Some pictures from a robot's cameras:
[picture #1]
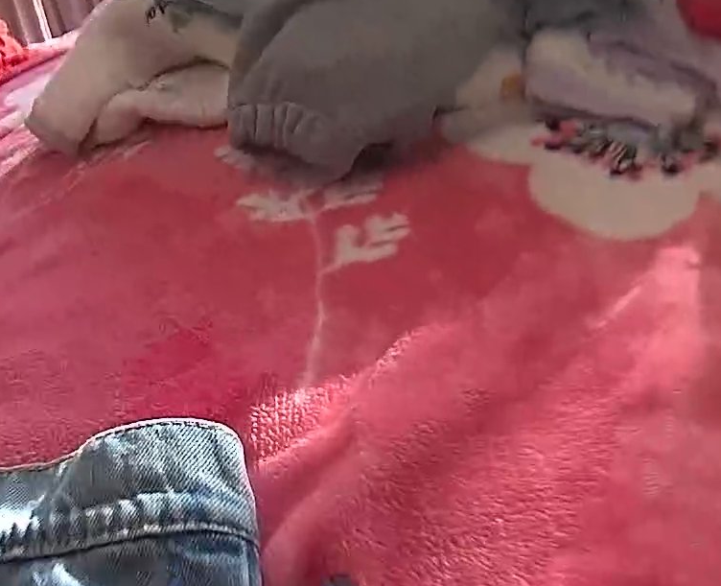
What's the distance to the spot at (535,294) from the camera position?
Approximately 258 millimeters
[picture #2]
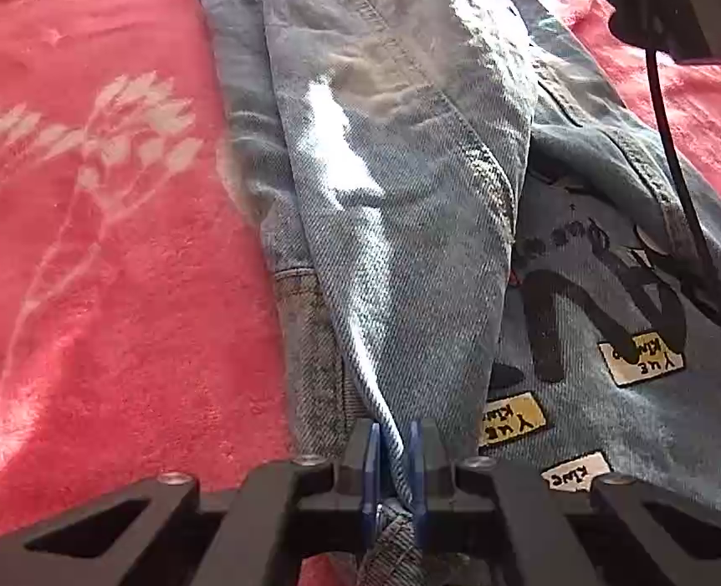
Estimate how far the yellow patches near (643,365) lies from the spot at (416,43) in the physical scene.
Approximately 168 millimeters
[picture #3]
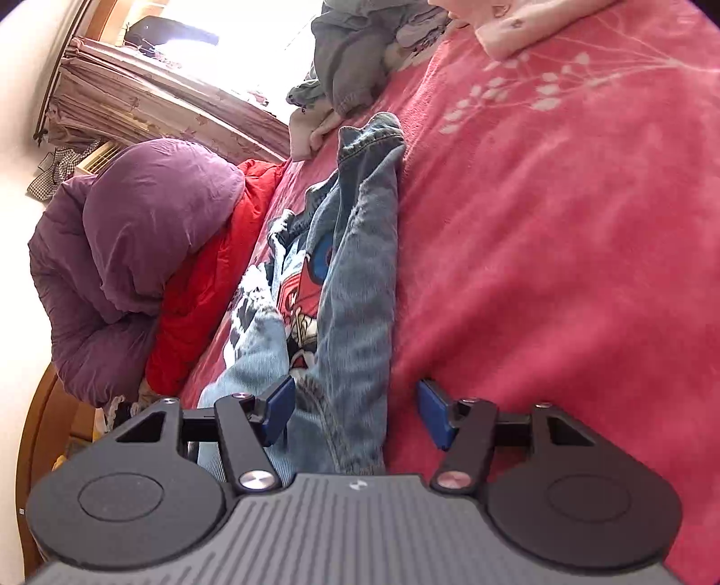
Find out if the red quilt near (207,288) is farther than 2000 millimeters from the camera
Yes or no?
No
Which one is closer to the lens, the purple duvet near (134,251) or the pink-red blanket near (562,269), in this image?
The pink-red blanket
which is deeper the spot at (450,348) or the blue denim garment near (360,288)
The blue denim garment near (360,288)
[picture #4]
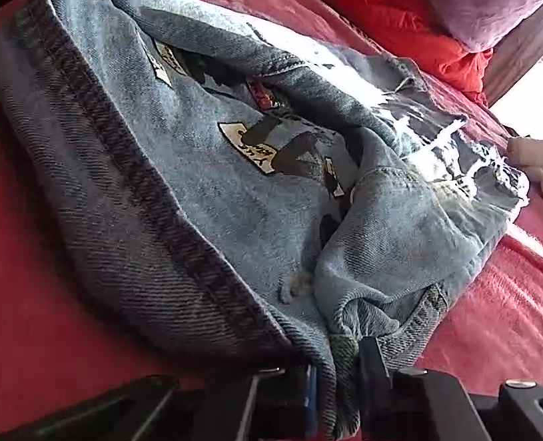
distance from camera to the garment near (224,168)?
Approximately 194 millimeters
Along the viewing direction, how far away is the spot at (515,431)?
Approximately 69 millimeters
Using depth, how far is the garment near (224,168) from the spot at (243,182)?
Approximately 9 millimeters
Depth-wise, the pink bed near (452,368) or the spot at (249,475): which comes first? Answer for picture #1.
The spot at (249,475)
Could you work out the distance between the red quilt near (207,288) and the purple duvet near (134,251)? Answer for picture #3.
Approximately 189 millimeters
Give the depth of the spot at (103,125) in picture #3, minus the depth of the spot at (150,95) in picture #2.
1371 millimeters
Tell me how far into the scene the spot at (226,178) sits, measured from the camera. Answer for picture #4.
Approximately 189 millimeters
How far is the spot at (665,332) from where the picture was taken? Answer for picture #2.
Approximately 207 millimeters
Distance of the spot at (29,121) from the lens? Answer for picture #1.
Approximately 438 millimeters
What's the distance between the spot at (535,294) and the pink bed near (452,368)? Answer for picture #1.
Approximately 53 millimeters
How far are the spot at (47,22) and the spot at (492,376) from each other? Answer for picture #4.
Approximately 251 millimeters
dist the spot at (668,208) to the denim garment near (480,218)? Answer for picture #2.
Approximately 99 millimeters
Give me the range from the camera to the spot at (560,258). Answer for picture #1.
Approximately 279 millimeters
